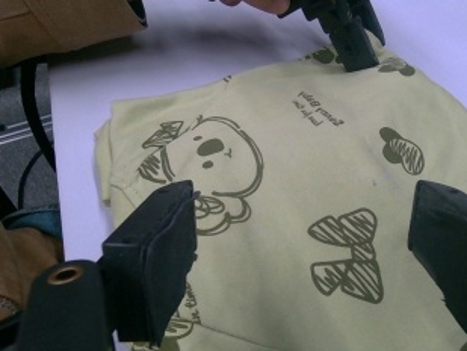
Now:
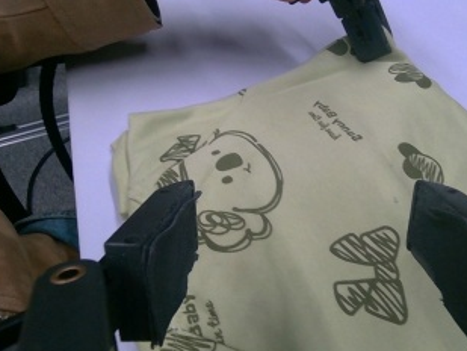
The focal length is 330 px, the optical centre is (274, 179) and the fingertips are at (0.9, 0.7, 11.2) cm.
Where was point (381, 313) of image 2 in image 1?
[357, 293]
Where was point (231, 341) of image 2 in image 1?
[208, 321]
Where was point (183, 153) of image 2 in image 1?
[165, 139]
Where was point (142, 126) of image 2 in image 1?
[125, 113]
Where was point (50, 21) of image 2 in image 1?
[34, 25]
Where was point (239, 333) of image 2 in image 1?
[216, 313]
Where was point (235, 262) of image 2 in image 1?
[213, 245]
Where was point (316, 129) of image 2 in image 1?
[299, 116]
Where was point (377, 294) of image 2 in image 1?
[353, 274]
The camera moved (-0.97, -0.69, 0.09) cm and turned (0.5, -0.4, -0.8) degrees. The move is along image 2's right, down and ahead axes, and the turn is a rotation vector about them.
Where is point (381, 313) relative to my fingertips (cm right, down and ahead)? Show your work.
Same point in image 1: (357, 293)
Lens distortion: small
With the camera's turn undone = (357, 293) rotated by (-0.5, 0.4, 0.8) degrees = (358, 298)
Parallax in x = 358 - 381 = -23 px
Pixels from centre = 358 - 274 = 84 px
Depth = (focal length * move right - pixels from centre * move ahead) / parallax = (330 * (-0.97) - 84 * 0.09) / (-23) = (-320.1 - 7.56) / (-23) = -327.66 / (-23) = 14.2 cm
Right of the camera = (x - centre x) * depth / focal length = (381 - 274) * 14.2 / 330 = 4.6 cm
Down from the camera = (y - centre y) * depth / focal length = (313 - 179) * 14.2 / 330 = 5.8 cm
Offset = (right, down, depth) - fingertips = (4.6, 5.8, 14.2) - (0.9, 0.7, 11.2) = (3.7, 5.1, 3.0) cm
Between the fingers? no
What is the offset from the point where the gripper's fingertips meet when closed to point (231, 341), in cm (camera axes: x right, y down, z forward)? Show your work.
Same point in image 1: (208, 321)
Lens distortion: small
With the camera's turn undone = (208, 321) rotated by (-0.5, 0.4, 0.8) degrees = (208, 323)
Parallax in x = 208 - 231 = -23 px
Pixels from centre = 208 - 274 = -66 px
Depth = (focal length * move right - pixels from centre * move ahead) / parallax = (330 * (-0.97) - (-66) * 0.09) / (-23) = (-320.1 - (-5.94)) / (-23) = -314.16 / (-23) = 13.7 cm
Right of the camera = (x - centre x) * depth / focal length = (231 - 274) * 13.7 / 330 = -1.8 cm
Down from the camera = (y - centre y) * depth / focal length = (341 - 179) * 13.7 / 330 = 6.7 cm
Offset = (right, down, depth) - fingertips = (-1.8, 6.7, 13.7) - (0.9, 0.7, 11.2) = (-2.7, 6.0, 2.5) cm
Between the fingers? no
